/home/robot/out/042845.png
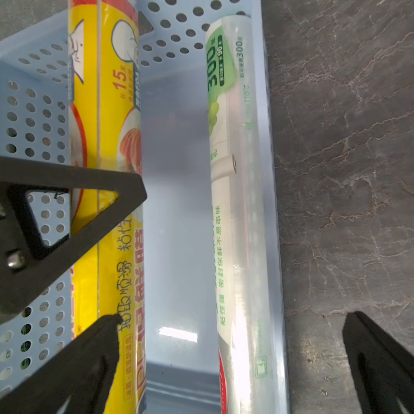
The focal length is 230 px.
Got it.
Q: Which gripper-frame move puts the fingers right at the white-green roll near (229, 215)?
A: I'd say 0.1 centimetres left, 0.4 centimetres up and 8.4 centimetres forward.
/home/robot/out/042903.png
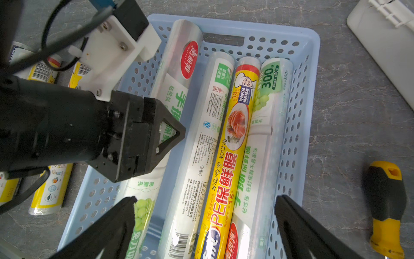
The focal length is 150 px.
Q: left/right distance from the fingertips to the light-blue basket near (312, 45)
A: About 13.8 centimetres right, I think.
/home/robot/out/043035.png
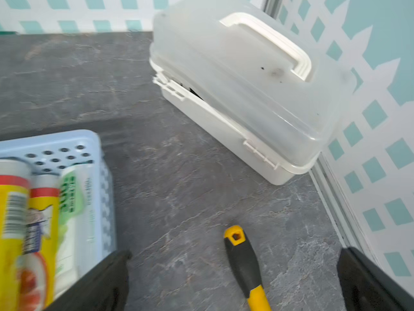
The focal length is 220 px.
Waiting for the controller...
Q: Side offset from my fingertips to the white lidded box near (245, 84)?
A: Maybe 1.3 centimetres right.
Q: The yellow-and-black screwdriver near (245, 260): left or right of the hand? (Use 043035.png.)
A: Right, as far as I can tell.
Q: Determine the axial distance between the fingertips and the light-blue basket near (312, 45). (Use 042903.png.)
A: Roughly 14.9 centimetres ahead of the tips.
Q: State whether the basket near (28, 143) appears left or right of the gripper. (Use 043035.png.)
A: For the basket near (28, 143), it's left.
